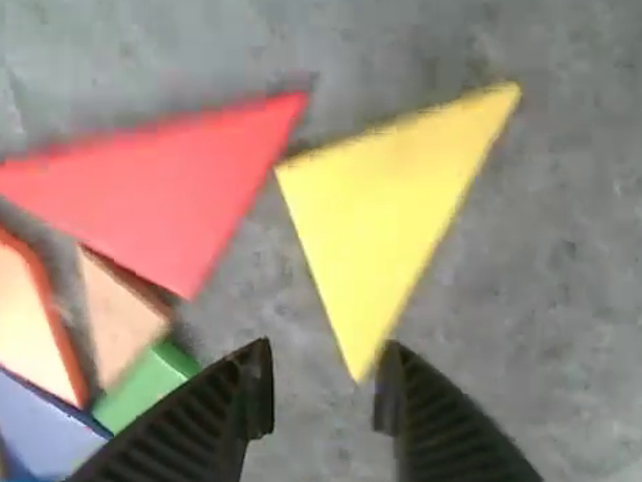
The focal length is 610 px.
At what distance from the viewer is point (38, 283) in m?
0.18

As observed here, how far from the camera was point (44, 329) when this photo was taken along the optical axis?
18.3 cm

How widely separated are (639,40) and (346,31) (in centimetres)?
7.7

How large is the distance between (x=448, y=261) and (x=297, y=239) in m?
0.04

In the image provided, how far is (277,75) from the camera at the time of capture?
6.65 inches

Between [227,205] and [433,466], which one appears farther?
[227,205]

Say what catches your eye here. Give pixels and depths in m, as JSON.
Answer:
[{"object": "yellow triangle", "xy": [386, 216], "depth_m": 0.178}]

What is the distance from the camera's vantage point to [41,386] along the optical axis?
7.44 inches

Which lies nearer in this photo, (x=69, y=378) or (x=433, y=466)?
(x=433, y=466)

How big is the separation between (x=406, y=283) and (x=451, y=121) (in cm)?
4.8

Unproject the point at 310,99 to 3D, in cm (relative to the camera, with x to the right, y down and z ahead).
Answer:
(-0.3, -3.9, 17.1)

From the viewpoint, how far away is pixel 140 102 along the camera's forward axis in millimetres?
171

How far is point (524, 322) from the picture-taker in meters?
0.19

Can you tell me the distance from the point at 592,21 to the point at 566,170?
0.130 ft

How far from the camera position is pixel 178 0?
16.3cm

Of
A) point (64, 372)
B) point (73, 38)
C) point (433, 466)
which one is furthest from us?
point (64, 372)

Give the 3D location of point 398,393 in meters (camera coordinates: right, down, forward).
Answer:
(0.014, 0.027, 0.111)

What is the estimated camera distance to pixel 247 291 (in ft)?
0.62
